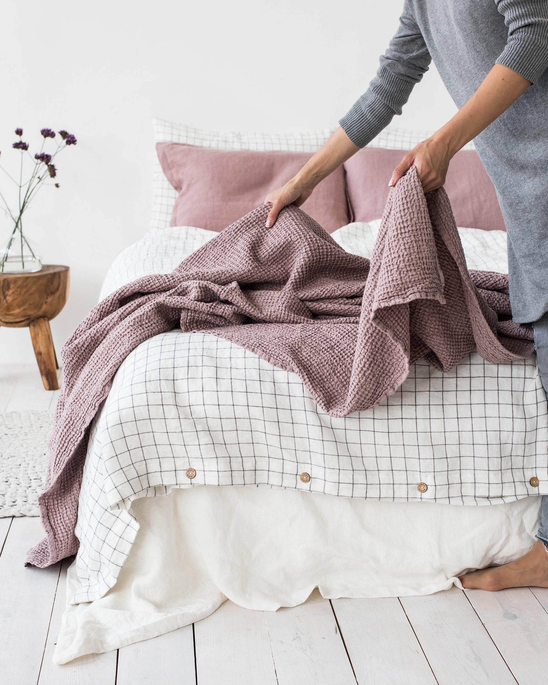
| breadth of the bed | 1.3 m |
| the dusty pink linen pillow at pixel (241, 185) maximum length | 0.7 m |
